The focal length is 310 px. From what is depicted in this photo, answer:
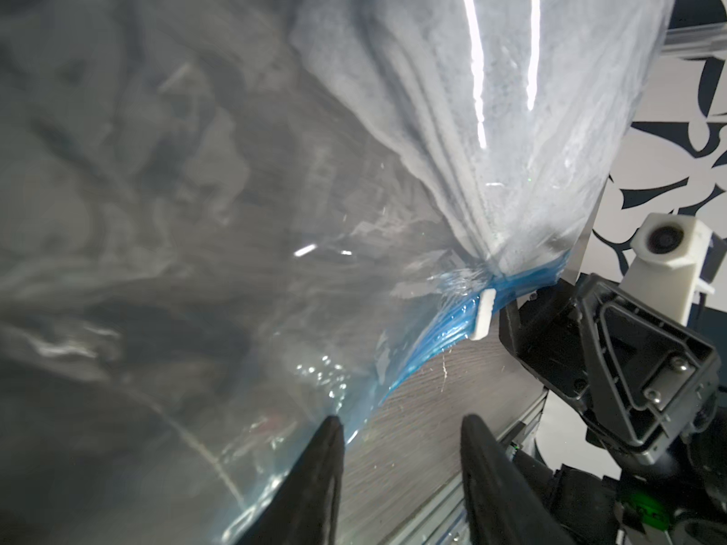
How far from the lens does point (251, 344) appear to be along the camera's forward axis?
0.102 m

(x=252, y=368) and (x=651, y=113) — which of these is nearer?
(x=252, y=368)

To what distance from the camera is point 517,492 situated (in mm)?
63

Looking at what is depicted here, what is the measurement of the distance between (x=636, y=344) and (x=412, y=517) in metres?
0.207

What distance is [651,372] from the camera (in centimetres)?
14.2

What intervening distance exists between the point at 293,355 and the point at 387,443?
0.106 metres

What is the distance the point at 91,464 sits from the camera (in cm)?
8.1

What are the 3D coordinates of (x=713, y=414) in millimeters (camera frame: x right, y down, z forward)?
(218, 83, 169)

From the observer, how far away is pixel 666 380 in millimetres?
140

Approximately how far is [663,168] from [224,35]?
825mm

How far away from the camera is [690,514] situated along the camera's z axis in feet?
0.629

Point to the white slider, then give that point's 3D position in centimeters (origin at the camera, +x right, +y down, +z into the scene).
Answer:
(483, 314), at (7.2, 2.3, 17.6)

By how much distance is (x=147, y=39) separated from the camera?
65mm

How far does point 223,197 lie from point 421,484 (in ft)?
0.826

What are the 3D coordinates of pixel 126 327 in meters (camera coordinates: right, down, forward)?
(-0.054, 0.012, 0.077)

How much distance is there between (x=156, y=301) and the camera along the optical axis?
0.263 feet

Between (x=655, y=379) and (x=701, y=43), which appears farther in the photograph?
(x=701, y=43)

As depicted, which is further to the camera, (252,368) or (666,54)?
(666,54)
